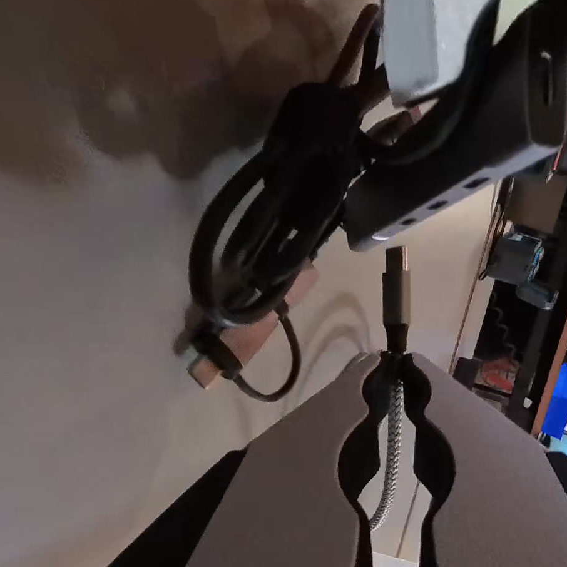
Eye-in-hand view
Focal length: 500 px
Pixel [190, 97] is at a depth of 0.139 m.
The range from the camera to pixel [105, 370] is 0.129 m.
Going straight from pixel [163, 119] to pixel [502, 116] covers 0.076 m.
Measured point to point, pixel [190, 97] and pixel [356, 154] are 0.040 m apart.
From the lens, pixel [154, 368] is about 0.143 m away.
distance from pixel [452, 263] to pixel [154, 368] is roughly 0.335 m
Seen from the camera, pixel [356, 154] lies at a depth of 0.142 m.
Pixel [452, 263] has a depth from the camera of 0.424 m.
